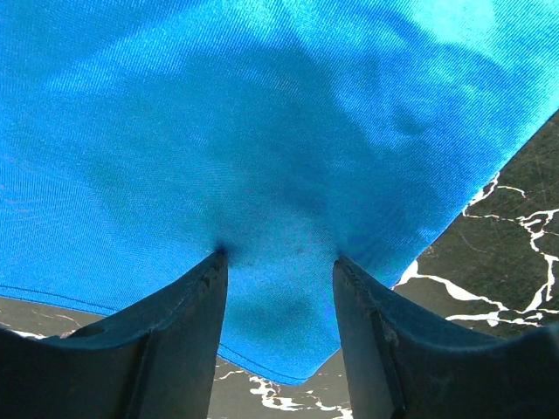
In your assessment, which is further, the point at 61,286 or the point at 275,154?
the point at 61,286

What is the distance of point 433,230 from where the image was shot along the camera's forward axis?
0.136 meters

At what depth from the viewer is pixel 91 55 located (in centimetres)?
9.7

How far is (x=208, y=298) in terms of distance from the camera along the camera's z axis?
0.112m

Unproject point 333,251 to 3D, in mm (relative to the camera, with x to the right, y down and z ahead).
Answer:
(20, 16, 141)

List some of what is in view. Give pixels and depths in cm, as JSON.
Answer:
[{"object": "napkin", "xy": [270, 123], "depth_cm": 11.1}]

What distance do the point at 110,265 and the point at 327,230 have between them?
0.084 meters

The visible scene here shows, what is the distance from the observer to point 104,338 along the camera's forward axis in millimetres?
65

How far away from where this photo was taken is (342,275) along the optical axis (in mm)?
122

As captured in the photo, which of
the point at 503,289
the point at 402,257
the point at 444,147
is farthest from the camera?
the point at 503,289

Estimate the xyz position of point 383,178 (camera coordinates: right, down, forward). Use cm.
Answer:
(3.4, -1.0, 12.3)

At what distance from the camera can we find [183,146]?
114 mm

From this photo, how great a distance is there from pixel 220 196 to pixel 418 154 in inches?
2.56

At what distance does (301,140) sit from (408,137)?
32 mm

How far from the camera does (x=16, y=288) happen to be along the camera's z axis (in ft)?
0.500

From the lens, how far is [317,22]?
9.4 cm

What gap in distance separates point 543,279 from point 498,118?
101mm
